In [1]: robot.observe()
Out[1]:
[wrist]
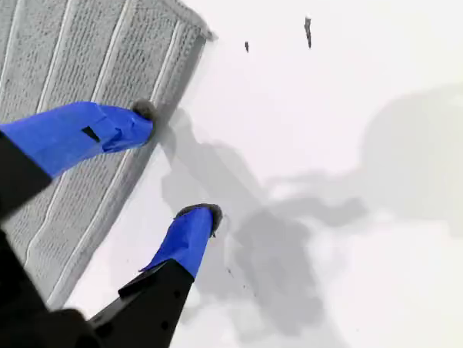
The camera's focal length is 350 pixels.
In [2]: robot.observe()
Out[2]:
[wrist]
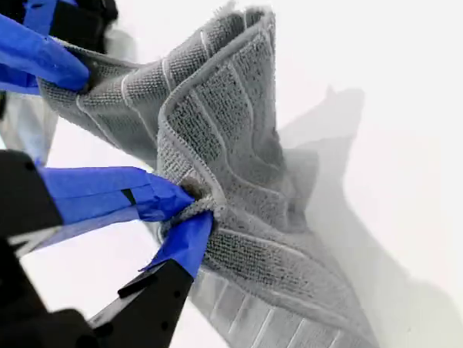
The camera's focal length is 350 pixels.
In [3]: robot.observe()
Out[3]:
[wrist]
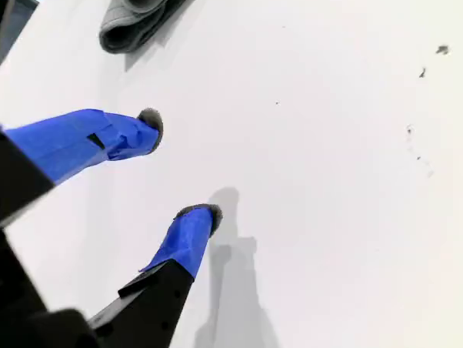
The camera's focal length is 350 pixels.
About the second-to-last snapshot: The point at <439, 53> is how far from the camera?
~206 mm

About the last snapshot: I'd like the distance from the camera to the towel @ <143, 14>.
~238 mm

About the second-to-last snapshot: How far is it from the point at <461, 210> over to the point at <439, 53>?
~93 mm

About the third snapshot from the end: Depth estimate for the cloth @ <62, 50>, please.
~167 mm

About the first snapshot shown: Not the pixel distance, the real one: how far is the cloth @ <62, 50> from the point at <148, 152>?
~63 mm

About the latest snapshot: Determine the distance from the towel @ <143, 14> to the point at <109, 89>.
~72 mm

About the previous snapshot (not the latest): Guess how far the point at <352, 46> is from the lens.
~240 mm

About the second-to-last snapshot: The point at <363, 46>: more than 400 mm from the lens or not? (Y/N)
N

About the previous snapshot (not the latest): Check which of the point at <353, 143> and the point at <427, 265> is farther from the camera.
The point at <353, 143>

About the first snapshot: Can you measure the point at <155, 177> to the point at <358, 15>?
~115 mm

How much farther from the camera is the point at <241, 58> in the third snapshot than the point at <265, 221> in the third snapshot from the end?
26 mm

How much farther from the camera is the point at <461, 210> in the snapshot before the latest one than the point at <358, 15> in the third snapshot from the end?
69 mm

